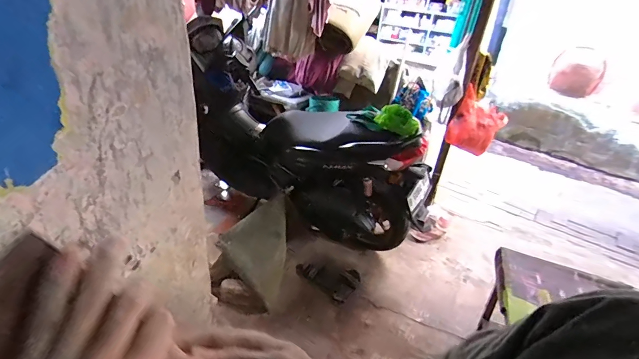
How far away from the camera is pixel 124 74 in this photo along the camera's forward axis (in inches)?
8.97

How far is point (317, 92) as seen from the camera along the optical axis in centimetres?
283.7

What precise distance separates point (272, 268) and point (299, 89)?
1554 millimetres

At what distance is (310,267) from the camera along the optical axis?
188.7 cm

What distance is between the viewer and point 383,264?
6.679 ft

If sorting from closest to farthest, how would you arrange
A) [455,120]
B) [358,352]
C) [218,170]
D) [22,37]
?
1. [22,37]
2. [358,352]
3. [455,120]
4. [218,170]

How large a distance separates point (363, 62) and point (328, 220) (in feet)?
4.040

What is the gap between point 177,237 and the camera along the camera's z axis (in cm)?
32.2

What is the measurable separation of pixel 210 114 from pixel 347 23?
1168mm

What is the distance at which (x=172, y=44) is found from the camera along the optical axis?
0.824 ft

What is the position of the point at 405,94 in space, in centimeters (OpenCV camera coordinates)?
(59.1, -58.1, 243.8)

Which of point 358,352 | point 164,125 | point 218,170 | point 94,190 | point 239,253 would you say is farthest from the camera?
point 218,170

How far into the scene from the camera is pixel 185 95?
27.7cm

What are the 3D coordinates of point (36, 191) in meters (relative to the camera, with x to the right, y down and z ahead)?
(-0.162, 0.007, 0.203)

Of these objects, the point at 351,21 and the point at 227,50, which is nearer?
the point at 227,50

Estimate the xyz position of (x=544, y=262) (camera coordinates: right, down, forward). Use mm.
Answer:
(927, 344, 1466)

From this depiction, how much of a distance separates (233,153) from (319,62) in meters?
0.973

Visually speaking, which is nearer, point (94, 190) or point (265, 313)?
point (94, 190)

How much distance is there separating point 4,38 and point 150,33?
0.082 metres

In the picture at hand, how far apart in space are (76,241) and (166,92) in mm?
118

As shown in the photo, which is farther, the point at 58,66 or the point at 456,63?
the point at 456,63

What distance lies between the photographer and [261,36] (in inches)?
102.20

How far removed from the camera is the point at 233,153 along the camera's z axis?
2.229 metres
